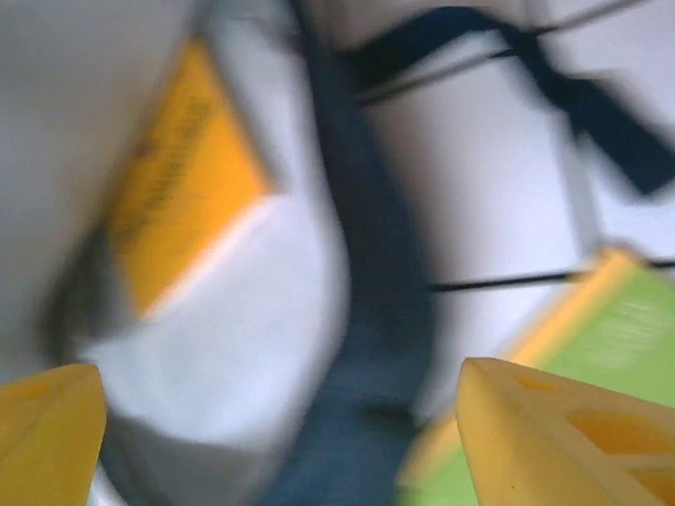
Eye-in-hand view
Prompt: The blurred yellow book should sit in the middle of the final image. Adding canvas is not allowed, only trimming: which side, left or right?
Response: right

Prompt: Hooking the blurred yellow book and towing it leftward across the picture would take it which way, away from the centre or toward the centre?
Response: away from the centre

